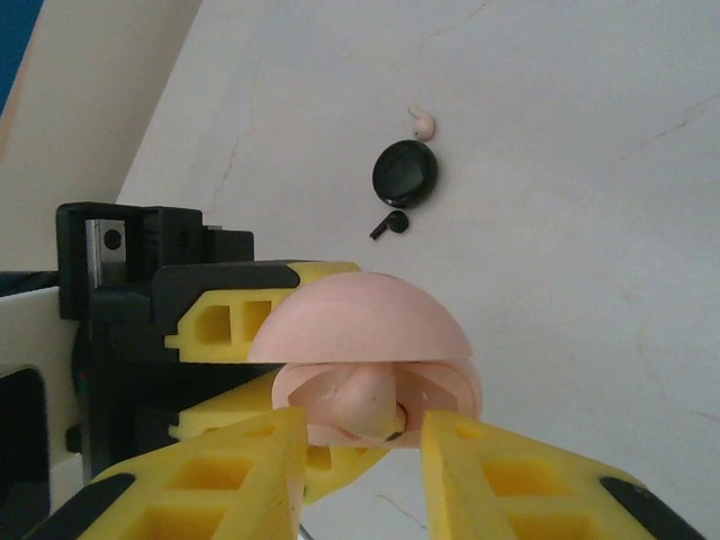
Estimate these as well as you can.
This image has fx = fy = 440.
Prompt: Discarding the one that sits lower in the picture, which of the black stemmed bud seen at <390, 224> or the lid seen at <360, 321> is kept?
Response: the black stemmed bud

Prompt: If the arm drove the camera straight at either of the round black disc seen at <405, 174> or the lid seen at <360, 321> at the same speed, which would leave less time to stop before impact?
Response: the lid

